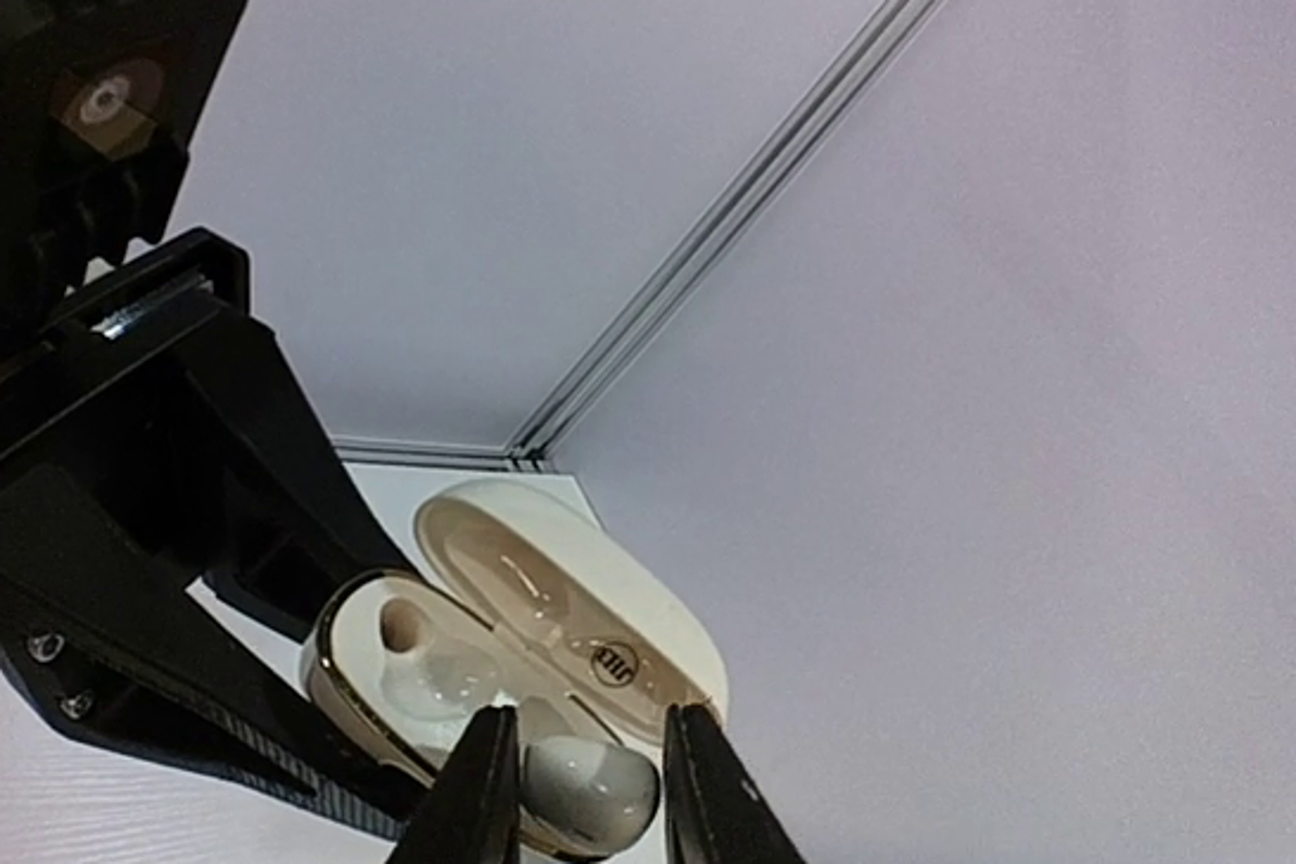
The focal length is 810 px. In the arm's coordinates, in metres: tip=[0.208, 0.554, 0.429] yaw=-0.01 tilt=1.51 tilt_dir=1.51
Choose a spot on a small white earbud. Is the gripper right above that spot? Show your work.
Small white earbud: pixel (594, 789)
Where the gripper would land: (582, 745)
Gap right in the picture ≈ 0.003 m
Gap up in the picture ≈ -0.005 m
Picture right, in the arm's axes = (cos(yaw), sin(yaw)) = (cos(-0.01), sin(-0.01)) = (1.000, -0.010)
Picture up, in the arm's axes = (-sin(yaw), cos(yaw)) = (0.010, 1.000)
Move = gap right * picture right + gap up * picture up = 0.003 * (1.000, -0.010) + (-0.005) * (0.010, 1.000) = (0.003, -0.005) m
New position = tip + move = (0.208, 0.554) + (0.003, -0.005) = (0.211, 0.549) m
Distance to move = sqrt(0.003^2 + (-0.005)^2) = 0.006 m
Lined up (within 0.02 m)? 0.006 < 0.02, so yes
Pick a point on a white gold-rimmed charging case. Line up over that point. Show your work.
White gold-rimmed charging case: pixel (568, 632)
Where the gripper would land: (582, 745)
Gap right in the picture ≈ -0.003 m
Gap up in the picture ≈ 0.016 m
Picture right, in the arm's axes = (cos(yaw), sin(yaw)) = (cos(-0.01), sin(-0.01)) = (1.000, -0.010)
Picture up, in the arm's axes = (-sin(yaw), cos(yaw)) = (0.010, 1.000)
Move = gap right * picture right + gap up * picture up = -0.003 * (1.000, -0.010) + 0.016 * (0.010, 1.000) = (-0.003, 0.016) m
New position = tip + move = (0.208, 0.554) + (-0.003, 0.016) = (0.205, 0.570) m
Distance to move = sqrt((-0.003)^2 + 0.016^2) = 0.016 m
Lined up before the move (within 0.02 m)? 0.016 < 0.02, so yes
